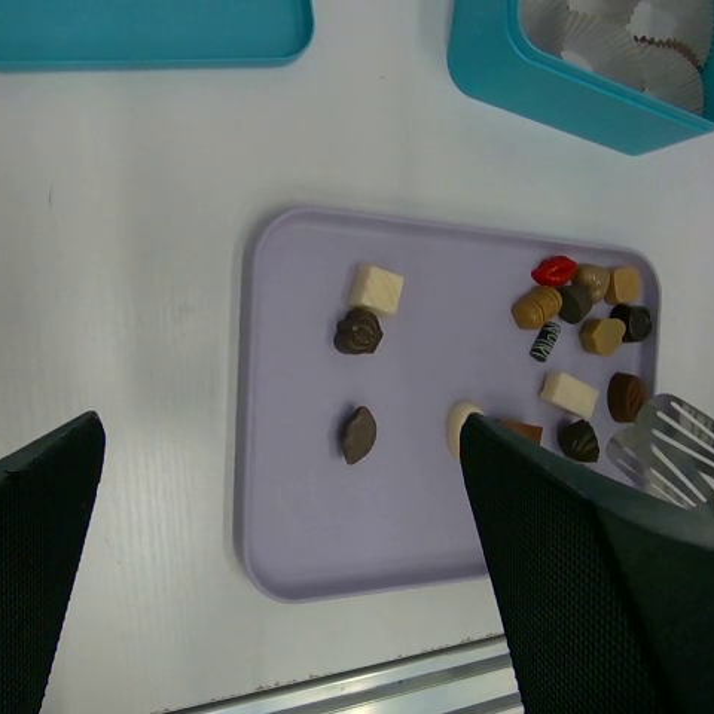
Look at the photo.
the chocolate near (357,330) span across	0.025 m
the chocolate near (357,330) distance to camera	0.325 m
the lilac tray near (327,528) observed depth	0.340 m
